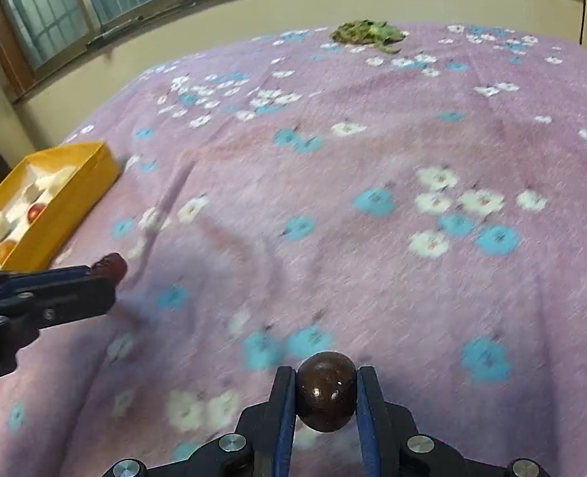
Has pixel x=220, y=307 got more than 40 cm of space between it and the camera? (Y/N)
N
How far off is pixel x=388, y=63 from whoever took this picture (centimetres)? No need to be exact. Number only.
38
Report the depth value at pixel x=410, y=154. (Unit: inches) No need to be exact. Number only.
9
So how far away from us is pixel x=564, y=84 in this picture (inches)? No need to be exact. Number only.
11
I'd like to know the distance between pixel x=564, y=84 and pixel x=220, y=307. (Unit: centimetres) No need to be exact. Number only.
43
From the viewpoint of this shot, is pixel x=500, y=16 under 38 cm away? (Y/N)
N
